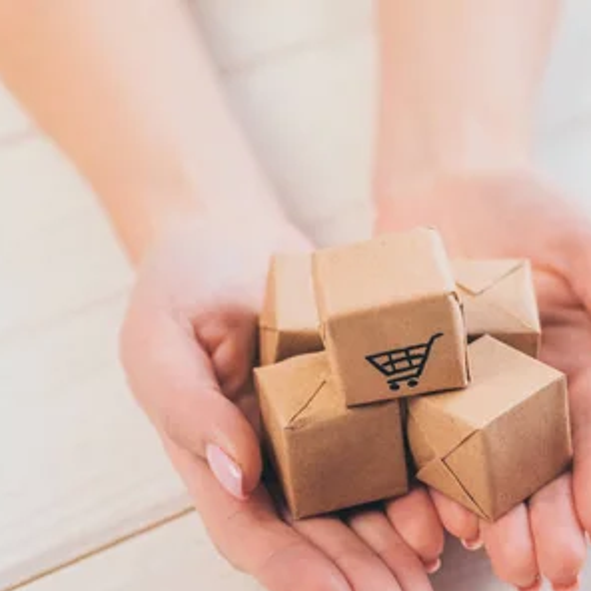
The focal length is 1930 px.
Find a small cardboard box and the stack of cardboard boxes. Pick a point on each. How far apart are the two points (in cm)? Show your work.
Small cardboard box: at (494, 432), depth ≈ 48.4 cm
Stack of cardboard boxes: at (408, 376), depth ≈ 48.7 cm
Gap across the image ≈ 2.6 cm
Depth gap = 48.7 − 48.4 = 0.3 cm
Total distance = √(gap across the image² + depth gap²) = √(2.6² + 0.3²) = 2.6 cm
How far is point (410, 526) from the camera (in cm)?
50.6
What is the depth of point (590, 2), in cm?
68.8
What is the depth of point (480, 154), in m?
0.603
